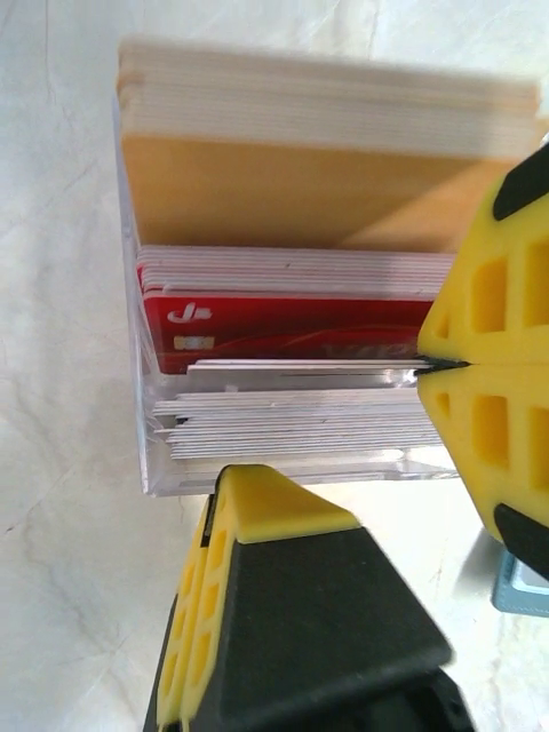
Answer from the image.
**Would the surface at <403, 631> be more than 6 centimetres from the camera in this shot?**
Yes

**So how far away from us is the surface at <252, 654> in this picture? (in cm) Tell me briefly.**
Depth: 8 centimetres.

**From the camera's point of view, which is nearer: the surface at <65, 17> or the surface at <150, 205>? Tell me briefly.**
The surface at <150, 205>, I think.

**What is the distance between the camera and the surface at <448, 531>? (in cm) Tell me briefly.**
Depth: 21 centimetres.

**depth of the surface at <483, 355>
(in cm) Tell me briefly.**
It's roughly 7 centimetres from the lens.

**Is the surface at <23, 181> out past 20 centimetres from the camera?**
No

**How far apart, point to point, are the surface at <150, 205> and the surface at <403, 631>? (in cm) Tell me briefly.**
It comes to 11 centimetres.

